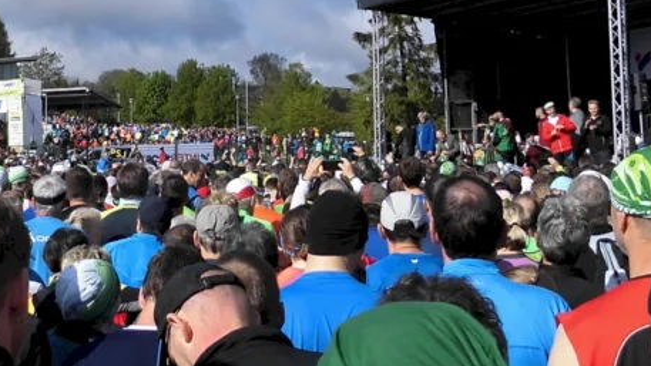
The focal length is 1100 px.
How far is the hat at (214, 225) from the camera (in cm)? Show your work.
Opposite edges: (194, 222), (240, 222)
Physical size ≈ 18.7 cm
Size in pixels = 240 - 194 = 46 px
Depth = focal length × physical size / size in pixels = 1100 × 18.7 / 46 = 447.2 cm
